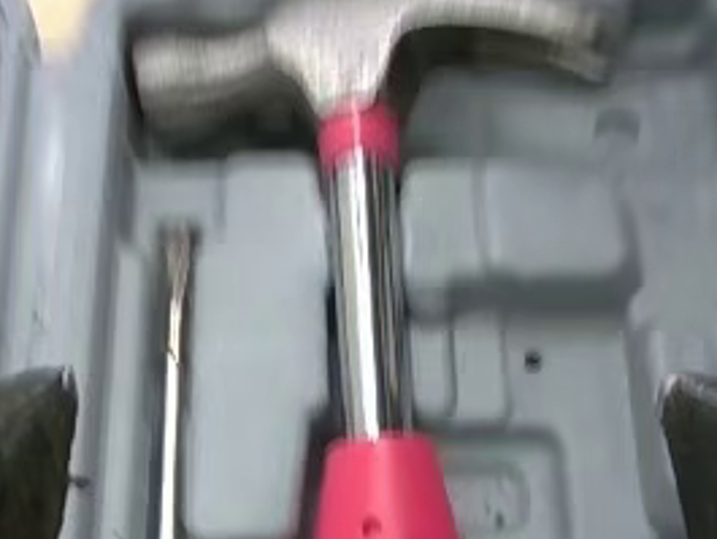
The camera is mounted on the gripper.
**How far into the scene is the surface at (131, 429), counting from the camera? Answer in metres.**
0.151 m.

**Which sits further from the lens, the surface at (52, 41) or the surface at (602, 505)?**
The surface at (52, 41).

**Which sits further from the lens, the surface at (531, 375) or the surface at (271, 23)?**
The surface at (271, 23).

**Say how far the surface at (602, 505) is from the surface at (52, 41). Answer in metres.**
0.132 m.

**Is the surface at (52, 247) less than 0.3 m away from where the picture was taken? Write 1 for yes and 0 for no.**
1

